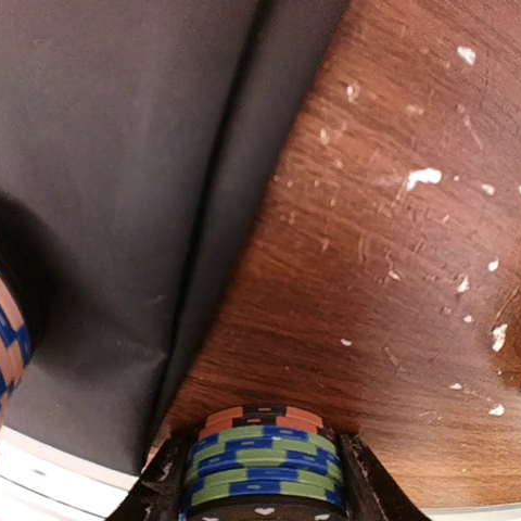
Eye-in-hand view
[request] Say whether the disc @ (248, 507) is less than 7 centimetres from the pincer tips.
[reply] yes
